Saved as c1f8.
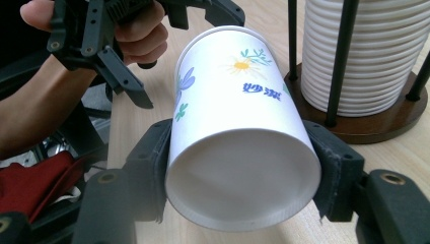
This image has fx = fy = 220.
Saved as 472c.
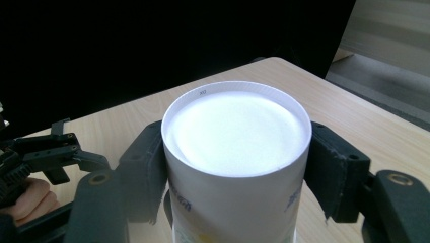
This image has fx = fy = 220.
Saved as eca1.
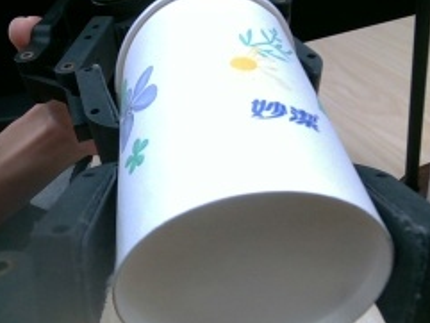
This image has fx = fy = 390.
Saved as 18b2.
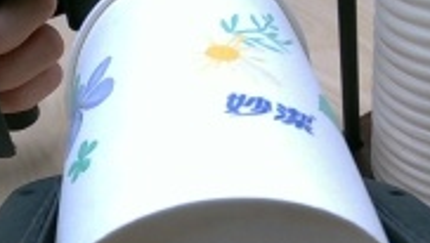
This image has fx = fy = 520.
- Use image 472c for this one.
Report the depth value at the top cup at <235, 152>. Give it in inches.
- 2.9 inches.
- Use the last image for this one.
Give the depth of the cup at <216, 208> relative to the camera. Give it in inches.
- 2.1 inches.
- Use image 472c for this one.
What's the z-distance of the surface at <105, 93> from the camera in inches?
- 30.3 inches.
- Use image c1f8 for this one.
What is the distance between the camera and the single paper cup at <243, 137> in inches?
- 2.2 inches.
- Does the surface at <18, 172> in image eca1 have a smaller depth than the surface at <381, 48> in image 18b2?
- Nope.
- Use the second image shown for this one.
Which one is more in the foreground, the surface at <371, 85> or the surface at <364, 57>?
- The surface at <371, 85>.
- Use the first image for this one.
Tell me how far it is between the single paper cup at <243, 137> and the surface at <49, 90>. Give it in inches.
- 10.8 inches.
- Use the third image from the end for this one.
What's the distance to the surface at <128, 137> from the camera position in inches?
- 14.7 inches.
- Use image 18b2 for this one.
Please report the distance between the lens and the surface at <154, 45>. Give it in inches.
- 3.3 inches.
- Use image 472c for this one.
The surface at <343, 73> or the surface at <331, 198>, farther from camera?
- The surface at <343, 73>.
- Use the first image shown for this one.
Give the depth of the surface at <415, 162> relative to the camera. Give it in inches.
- 5.7 inches.
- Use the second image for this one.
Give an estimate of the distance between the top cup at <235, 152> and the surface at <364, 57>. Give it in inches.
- 91.6 inches.
